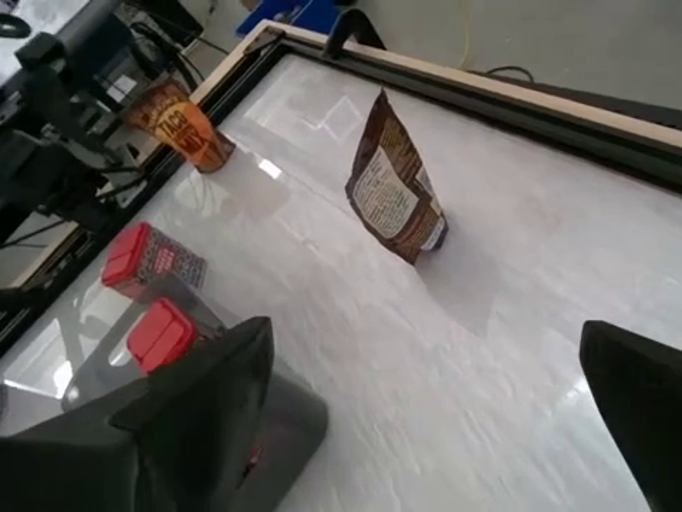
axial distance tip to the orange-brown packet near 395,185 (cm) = 22.9
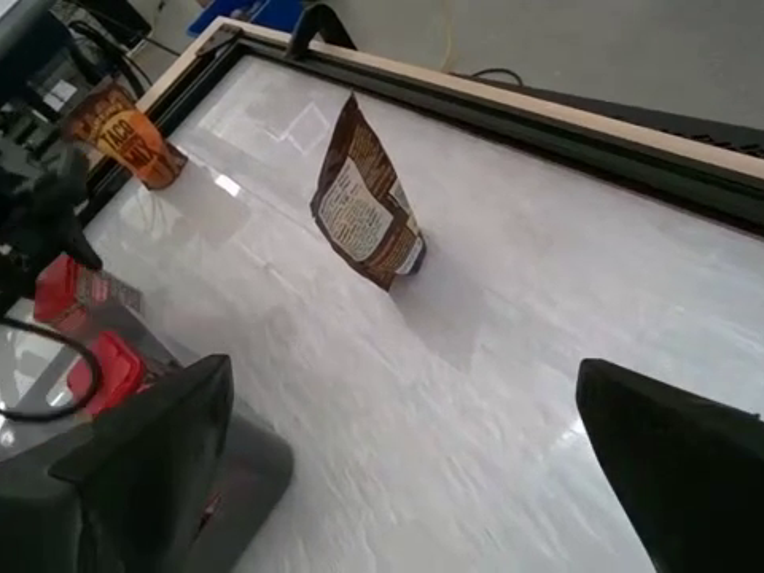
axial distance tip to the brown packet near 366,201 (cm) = 22.8
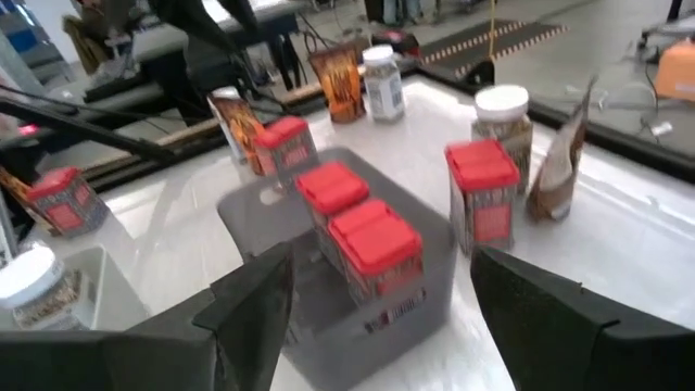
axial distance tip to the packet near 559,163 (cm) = 20.0
